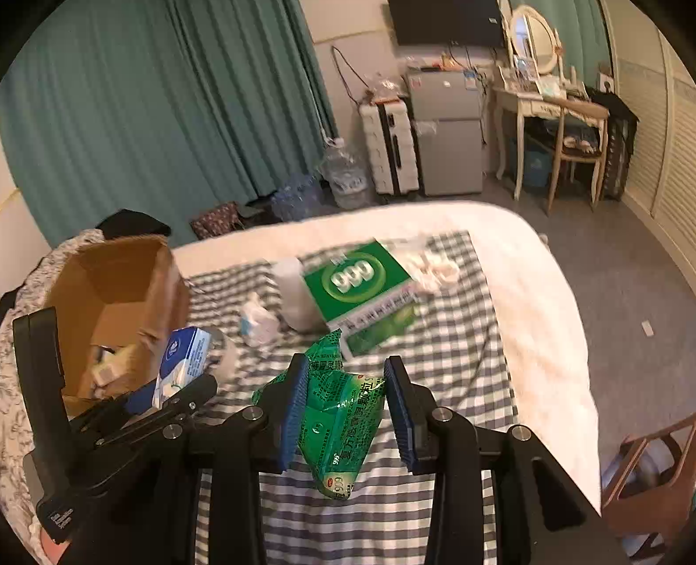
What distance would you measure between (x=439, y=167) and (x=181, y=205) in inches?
63.62

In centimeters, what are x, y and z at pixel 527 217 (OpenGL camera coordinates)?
(103.2, 38.5, -128.7)

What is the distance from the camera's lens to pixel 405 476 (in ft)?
0.615

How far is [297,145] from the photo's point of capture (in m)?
1.840

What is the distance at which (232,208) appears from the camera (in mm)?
1799

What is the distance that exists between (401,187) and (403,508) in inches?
63.80

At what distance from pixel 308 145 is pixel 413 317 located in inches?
74.99

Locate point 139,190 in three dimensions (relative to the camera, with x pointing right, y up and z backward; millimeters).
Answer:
(-1136, 519, -1098)

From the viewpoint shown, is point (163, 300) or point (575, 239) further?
point (575, 239)

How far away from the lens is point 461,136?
127.7 cm

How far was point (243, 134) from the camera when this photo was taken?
1775 mm

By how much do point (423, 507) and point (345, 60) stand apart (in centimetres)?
200.6

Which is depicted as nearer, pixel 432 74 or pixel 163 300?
pixel 163 300

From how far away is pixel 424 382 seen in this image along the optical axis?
246mm

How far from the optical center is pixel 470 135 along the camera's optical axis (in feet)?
4.158

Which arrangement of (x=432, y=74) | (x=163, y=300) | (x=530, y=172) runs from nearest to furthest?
(x=163, y=300)
(x=432, y=74)
(x=530, y=172)

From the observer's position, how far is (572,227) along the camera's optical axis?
45.00 inches

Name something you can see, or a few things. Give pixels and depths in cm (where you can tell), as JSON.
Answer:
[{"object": "green foil packet", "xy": [343, 419], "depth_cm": 10.6}, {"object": "box", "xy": [114, 296], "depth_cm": 37.4}, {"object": "white cylinder", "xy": [295, 296], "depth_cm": 29.6}, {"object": "white toy", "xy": [259, 323], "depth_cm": 30.8}, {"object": "tissue pack", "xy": [184, 362], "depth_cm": 16.4}, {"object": "wooden chair", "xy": [652, 477]}]
